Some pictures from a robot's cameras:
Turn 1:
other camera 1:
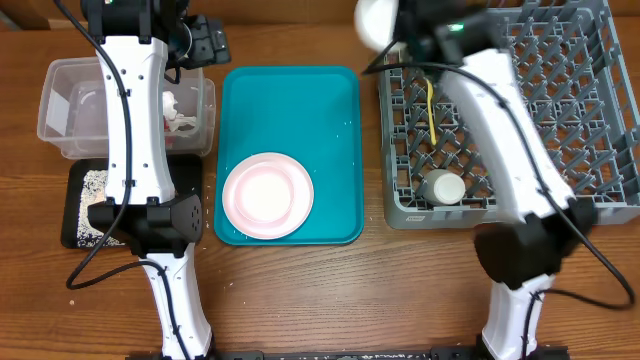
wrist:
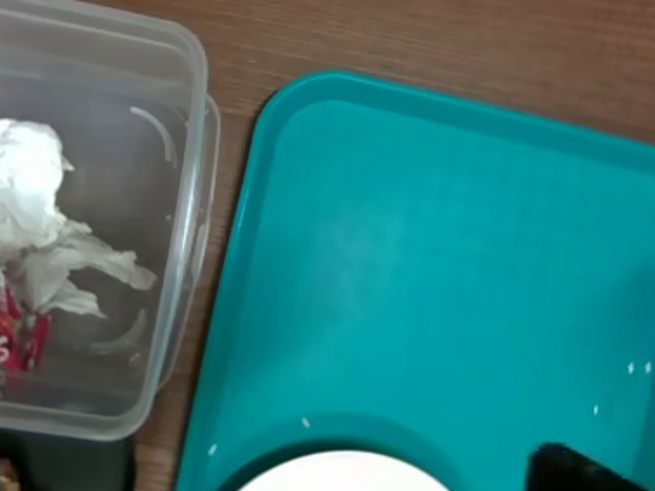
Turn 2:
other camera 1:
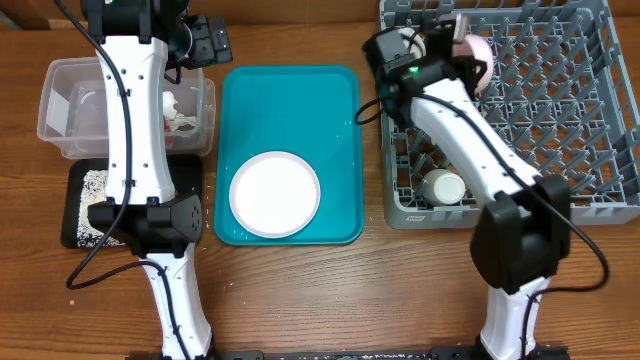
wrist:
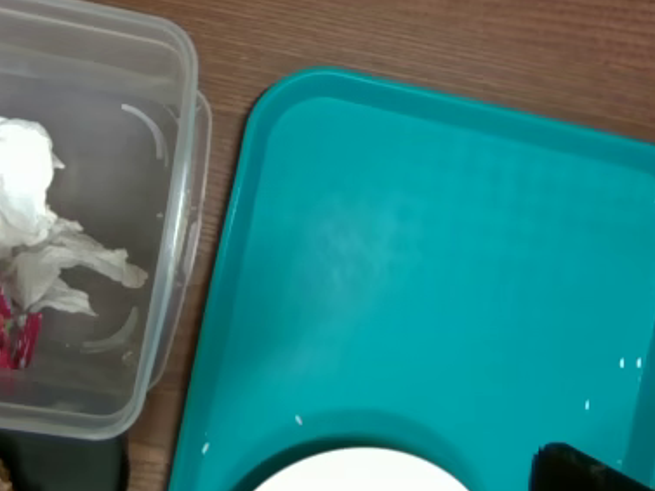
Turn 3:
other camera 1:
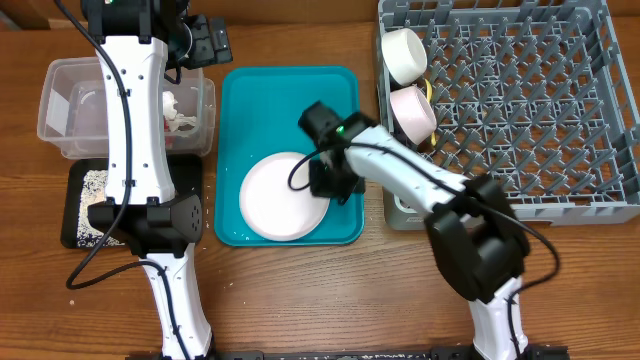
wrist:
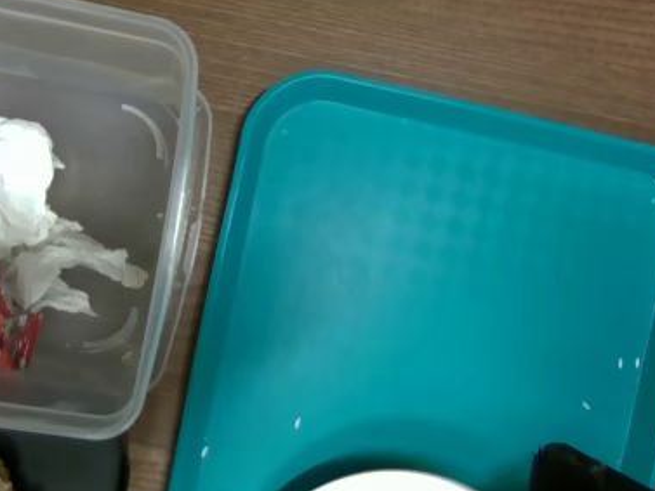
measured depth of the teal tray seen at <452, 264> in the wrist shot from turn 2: 14.5 inches
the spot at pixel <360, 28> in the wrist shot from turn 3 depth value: 14.2 inches
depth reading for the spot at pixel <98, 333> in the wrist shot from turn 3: 12.7 inches
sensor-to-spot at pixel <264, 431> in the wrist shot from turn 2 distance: 13.6 inches
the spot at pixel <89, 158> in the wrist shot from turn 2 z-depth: 12.8 inches
